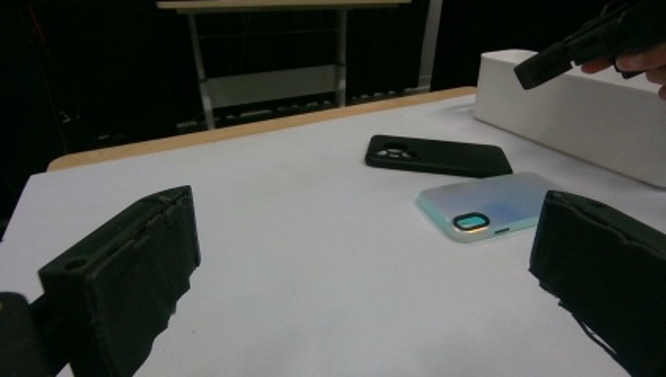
**Question:** Determine the distance from the surface at (189, 19) to the surface at (132, 299). In cm, please.
**Answer:** About 169.7 cm

**Question:** Give me the range from the camera to the surface at (288, 85). In cm, please.
**Answer:** About 185.5 cm

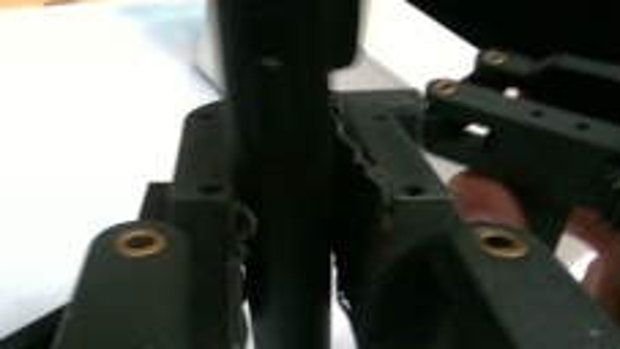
**Question:** Determine the distance from the surface at (342, 244) to the surface at (91, 186). In cm, please.
**Answer:** About 24.1 cm

**Question:** Give me the range from the camera to the surface at (312, 344). In cm, please.
**Answer:** About 9.4 cm

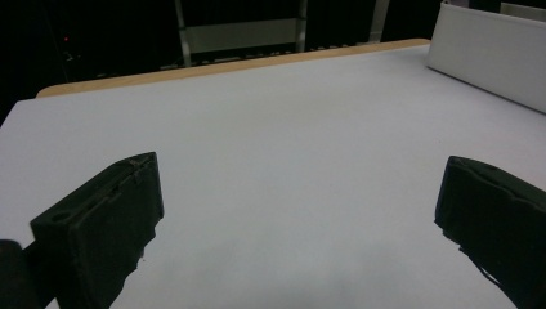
**Question:** Determine the distance from the surface at (330, 83) to the surface at (313, 134). In cm, please.
**Answer:** About 14.3 cm

**Question:** Give me the range from the camera to the surface at (330, 83). In cm, please.
**Answer:** About 40.3 cm

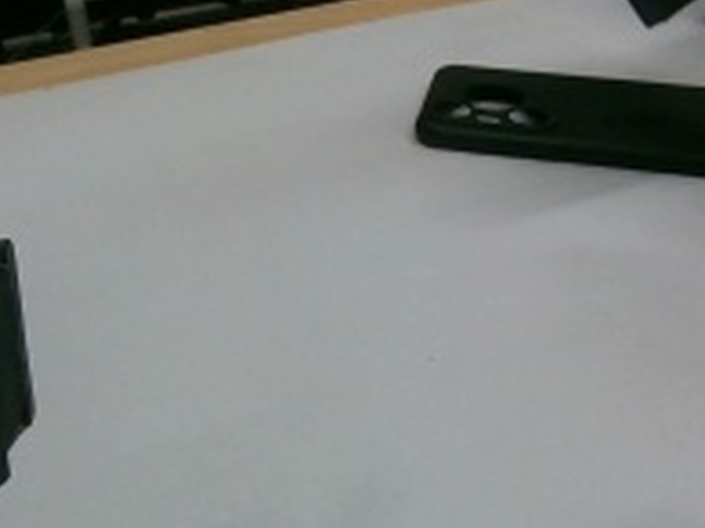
**Question:** Determine the distance from the surface at (507, 316) to the surface at (215, 48). In cm, please.
**Answer:** About 33.1 cm

**Question:** Give me the range from the camera to the surface at (309, 479). In cm, please.
**Answer:** About 21.7 cm

